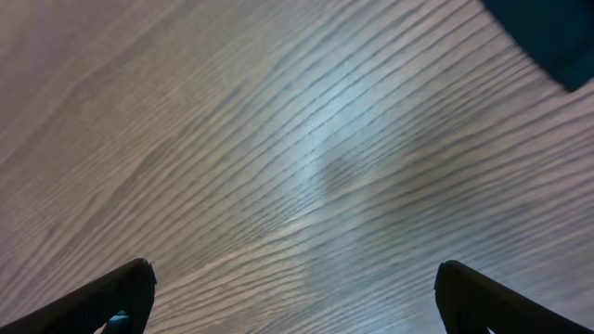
### which direction should the robot hand go, and how much, to face the black fabric @ (549, 24) straight on
a) left 0.16 m, down 0.07 m
b) left 0.16 m, up 0.07 m
c) right 0.16 m, up 0.07 m
d) right 0.16 m, down 0.07 m
c) right 0.16 m, up 0.07 m

### Forward gap along the gripper's axis between gripper tips and the black fabric @ (549, 24)?
a) 0.14 m
b) 0.07 m
a) 0.14 m

